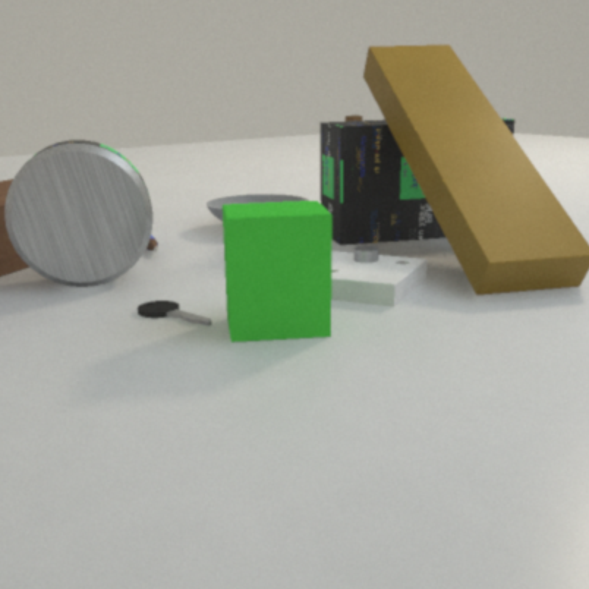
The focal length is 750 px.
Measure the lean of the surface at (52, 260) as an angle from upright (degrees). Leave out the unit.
0
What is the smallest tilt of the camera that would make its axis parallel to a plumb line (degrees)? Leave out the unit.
74
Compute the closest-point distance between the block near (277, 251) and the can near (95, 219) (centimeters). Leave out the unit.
8.7
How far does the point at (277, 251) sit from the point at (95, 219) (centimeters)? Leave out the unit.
14.7
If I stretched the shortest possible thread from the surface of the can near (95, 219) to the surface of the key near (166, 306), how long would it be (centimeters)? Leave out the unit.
5.1
